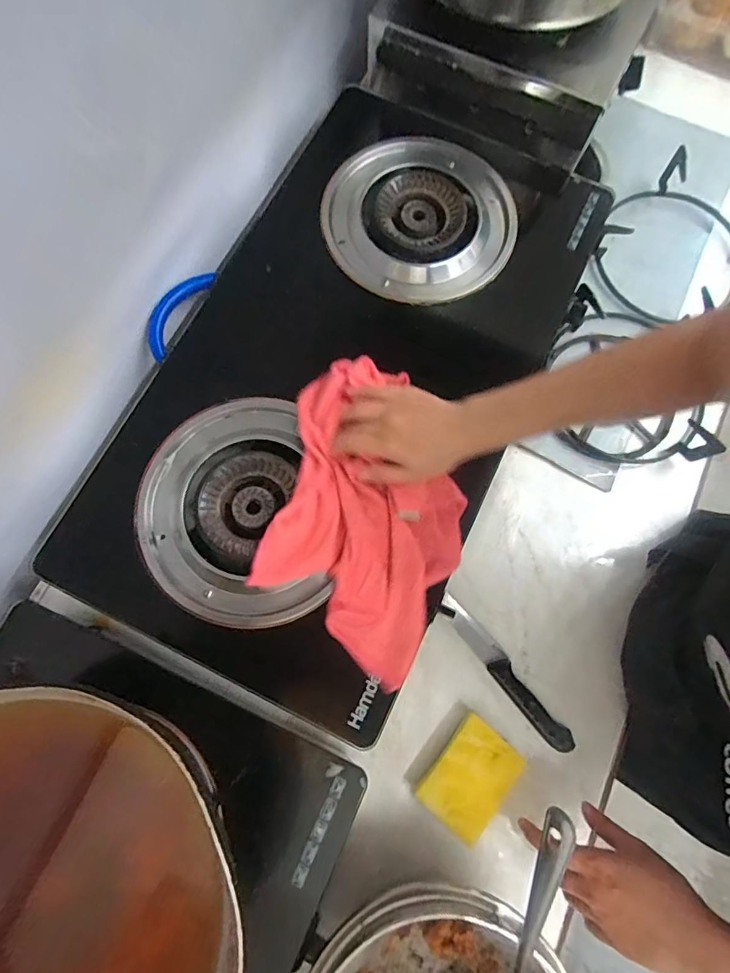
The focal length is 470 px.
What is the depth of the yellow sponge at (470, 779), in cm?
49.1
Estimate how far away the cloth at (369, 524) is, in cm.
46.0
